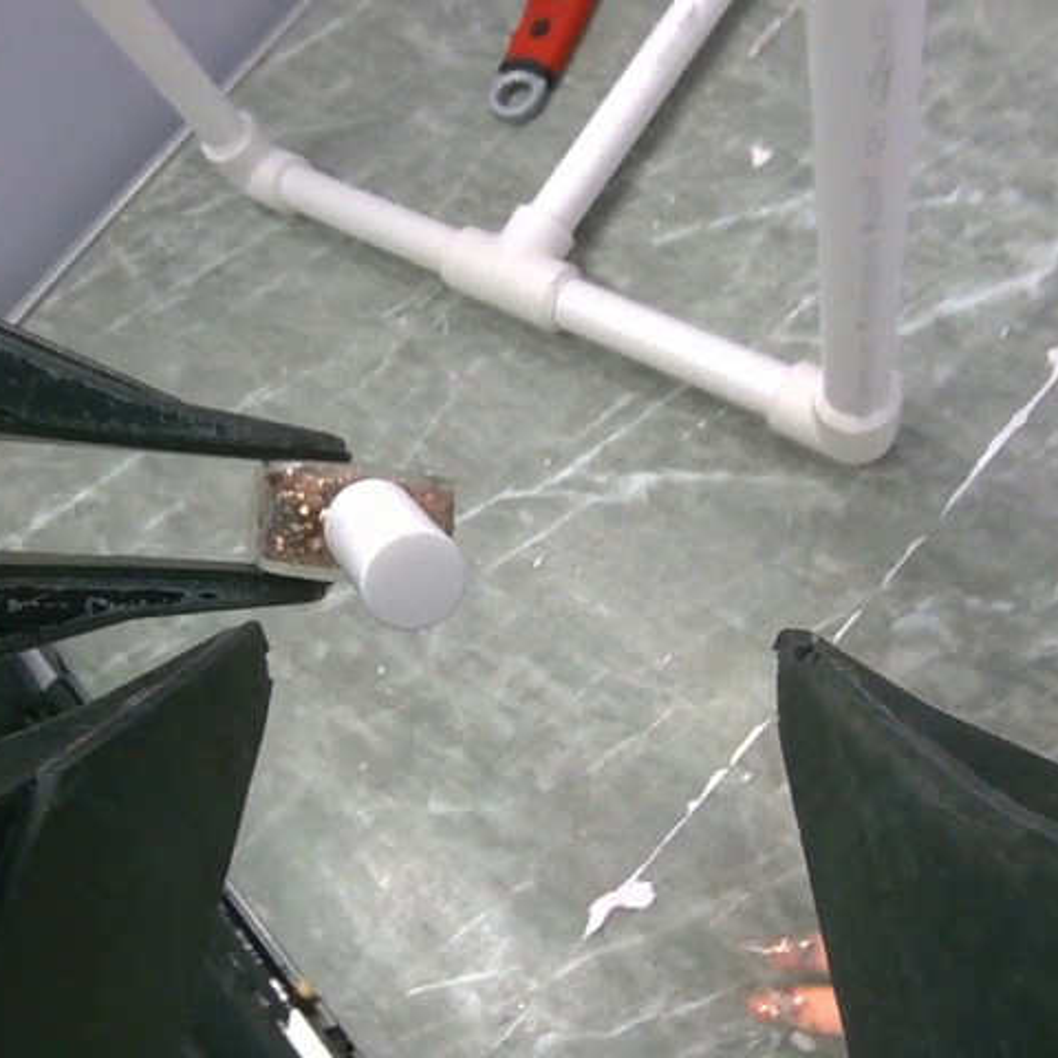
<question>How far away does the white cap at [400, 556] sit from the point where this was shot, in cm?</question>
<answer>Around 14 centimetres</answer>
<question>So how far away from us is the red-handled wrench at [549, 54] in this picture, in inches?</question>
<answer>Around 21 inches</answer>
